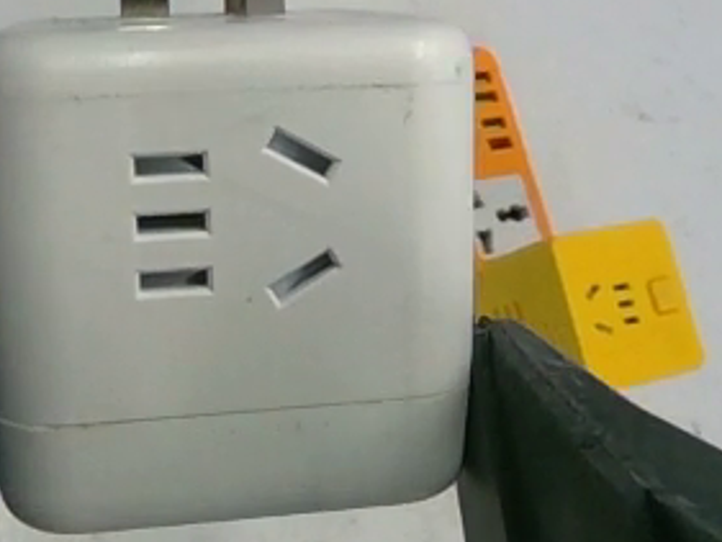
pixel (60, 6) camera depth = 441 mm
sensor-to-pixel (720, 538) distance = 77 mm
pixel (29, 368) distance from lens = 118 mm
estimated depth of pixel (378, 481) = 131 mm
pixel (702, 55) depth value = 622 mm
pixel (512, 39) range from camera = 556 mm
